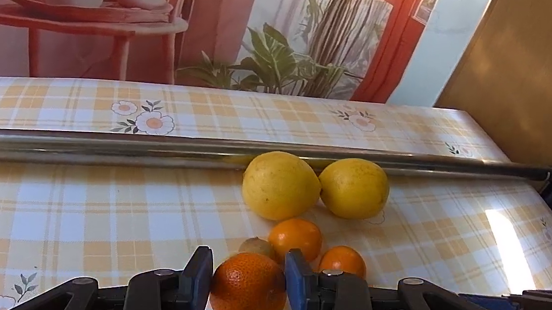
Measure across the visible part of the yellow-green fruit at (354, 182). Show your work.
Real span ~ 5.1 cm
Endpoints: (352, 159), (357, 218)
Apparent span = sqrt((357 - 352)**2 + (218 - 159)**2) = 59 px
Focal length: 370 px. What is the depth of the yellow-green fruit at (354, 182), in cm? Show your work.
Distance from the camera = focal length * real span / apparent span = 370 * 5.1 / 59 = 32.0 cm
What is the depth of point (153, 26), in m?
0.637
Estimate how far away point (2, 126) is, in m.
0.293
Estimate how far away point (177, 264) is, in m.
0.249
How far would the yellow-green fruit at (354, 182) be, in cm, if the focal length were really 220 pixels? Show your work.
Distance from the camera = focal length * real span / apparent span = 220 * 5.1 / 59 = 19.0 cm
